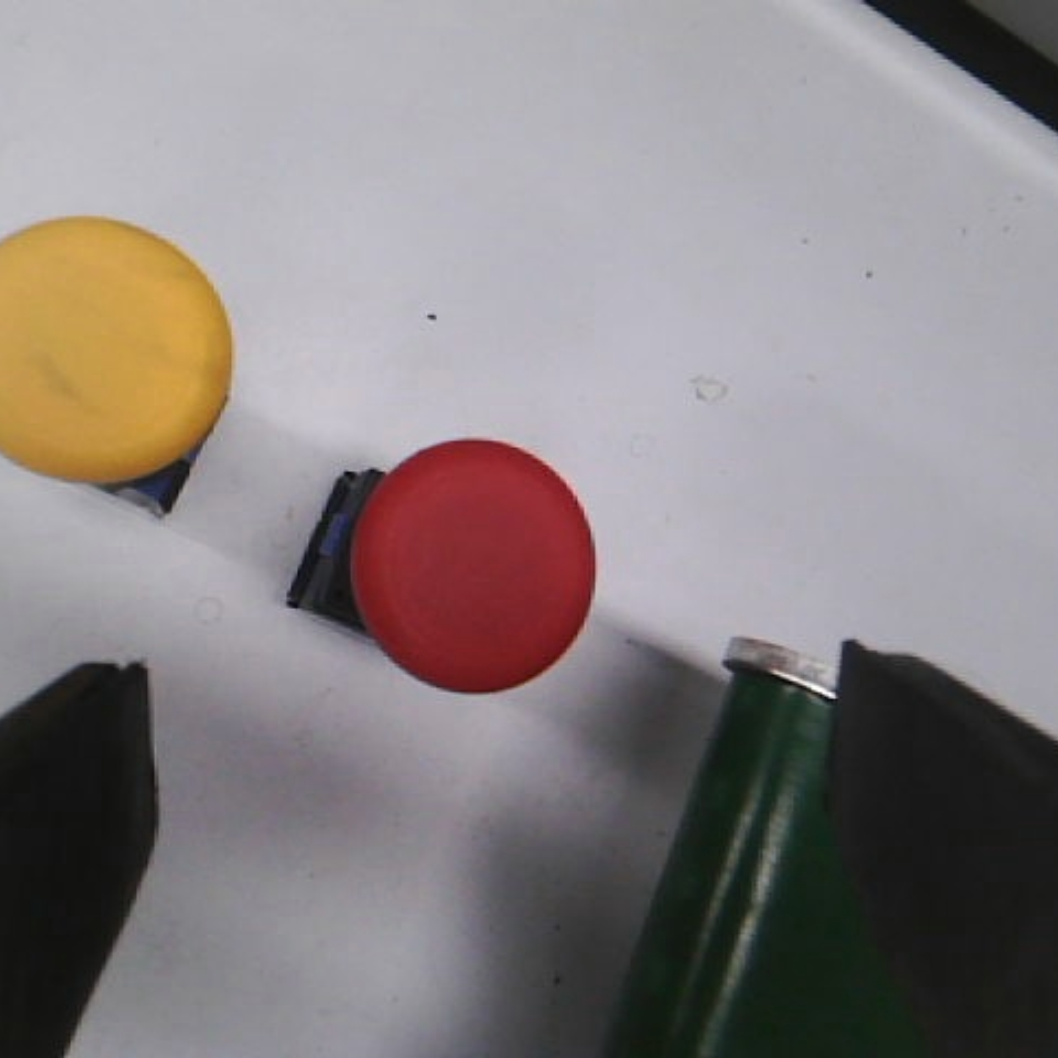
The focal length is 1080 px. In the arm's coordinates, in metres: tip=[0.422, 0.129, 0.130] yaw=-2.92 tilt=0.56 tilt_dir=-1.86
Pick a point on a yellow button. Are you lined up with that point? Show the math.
Yellow button: at (89, 347)
Going straight down, the gripper lands at: (308, 701)
Error right in the image ≈ -0.046 m
Error up in the image ≈ 0.055 m
Image right, in the arm's axes = (cos(yaw), sin(yaw)) = (cos(-2.92), sin(-2.92)) = (-0.976, -0.220)
Image up, in the arm's axes = (-sin(yaw), cos(yaw)) = (0.220, -0.976)
Move = error right * image right + error up * image up = -0.046 * (-0.976, -0.220) + 0.055 * (0.220, -0.976) = (0.057, -0.044) m
New position = tip + move = (0.422, 0.129) + (0.057, -0.044) = (0.479, 0.085) m
Length of the move = sqrt(0.057^2 + (-0.044)^2) = 0.072 m
Lined up (within 0.02 m)? 0.072 >= 0.02, so no
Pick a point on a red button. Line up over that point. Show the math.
Red button: at (472, 545)
Going straight down, the gripper lands at: (308, 701)
Error right in the image ≈ 0.011 m
Error up in the image ≈ 0.029 m
Image right, in the arm's axes = (cos(yaw), sin(yaw)) = (cos(-2.92), sin(-2.92)) = (-0.976, -0.220)
Image up, in the arm's axes = (-sin(yaw), cos(yaw)) = (0.220, -0.976)
Move = error right * image right + error up * image up = 0.011 * (-0.976, -0.220) + 0.029 * (0.220, -0.976) = (-0.004, -0.031) m
New position = tip + move = (0.422, 0.129) + (-0.004, -0.031) = (0.418, 0.098) m
Length of the move = sqrt((-0.004)^2 + (-0.031)^2) = 0.031 m
Lined up to begin with (within 0.02 m)? 0.031 >= 0.02, so no
